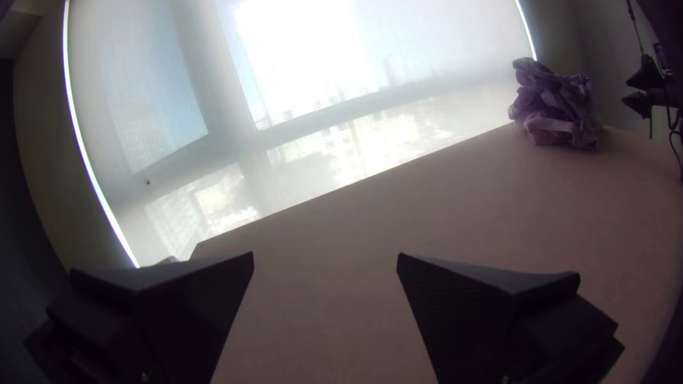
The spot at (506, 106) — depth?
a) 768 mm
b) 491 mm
a) 768 mm
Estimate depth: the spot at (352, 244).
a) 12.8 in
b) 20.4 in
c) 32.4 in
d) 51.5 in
a) 12.8 in
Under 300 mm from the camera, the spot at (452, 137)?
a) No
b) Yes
a) No
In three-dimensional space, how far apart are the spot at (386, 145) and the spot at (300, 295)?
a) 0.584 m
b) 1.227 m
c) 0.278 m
a) 0.584 m
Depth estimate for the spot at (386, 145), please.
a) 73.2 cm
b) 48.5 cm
a) 73.2 cm
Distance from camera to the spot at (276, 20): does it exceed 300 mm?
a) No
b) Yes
b) Yes
